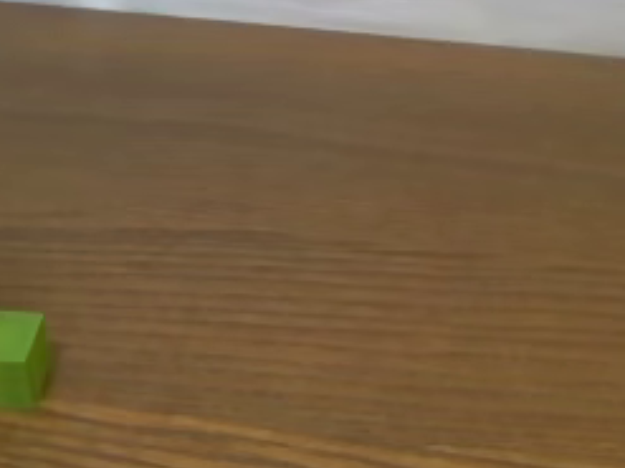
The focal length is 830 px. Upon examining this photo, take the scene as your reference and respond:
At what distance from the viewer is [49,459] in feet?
0.98

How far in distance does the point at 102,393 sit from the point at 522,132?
31.6 cm

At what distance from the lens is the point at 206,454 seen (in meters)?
0.31

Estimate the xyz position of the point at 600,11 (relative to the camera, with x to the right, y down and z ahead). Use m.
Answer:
(0.214, -0.166, 0.611)

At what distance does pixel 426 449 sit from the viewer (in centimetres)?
31.6

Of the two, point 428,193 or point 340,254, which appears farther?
point 428,193

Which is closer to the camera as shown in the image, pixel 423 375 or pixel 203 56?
pixel 423 375

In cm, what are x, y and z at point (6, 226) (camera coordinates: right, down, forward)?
(-15.3, -0.4, 41.0)

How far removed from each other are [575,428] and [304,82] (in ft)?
1.02

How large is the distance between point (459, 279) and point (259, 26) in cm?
31.2

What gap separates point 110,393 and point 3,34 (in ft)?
1.21

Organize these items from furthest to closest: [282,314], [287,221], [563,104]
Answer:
[563,104] > [287,221] > [282,314]

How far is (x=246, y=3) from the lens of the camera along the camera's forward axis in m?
0.63

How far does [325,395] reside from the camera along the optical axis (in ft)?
1.09

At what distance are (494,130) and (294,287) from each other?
204 millimetres

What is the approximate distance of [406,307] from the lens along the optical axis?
1.247ft

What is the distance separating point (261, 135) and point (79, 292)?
16.9cm

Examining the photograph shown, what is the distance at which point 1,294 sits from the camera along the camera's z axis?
1.216 feet

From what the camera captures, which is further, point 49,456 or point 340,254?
point 340,254

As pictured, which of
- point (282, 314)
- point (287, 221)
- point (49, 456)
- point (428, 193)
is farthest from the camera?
point (428, 193)

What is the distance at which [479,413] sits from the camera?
1.089ft

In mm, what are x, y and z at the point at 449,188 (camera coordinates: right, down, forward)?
(76, -26, 465)

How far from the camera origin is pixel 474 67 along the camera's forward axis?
1.965 ft
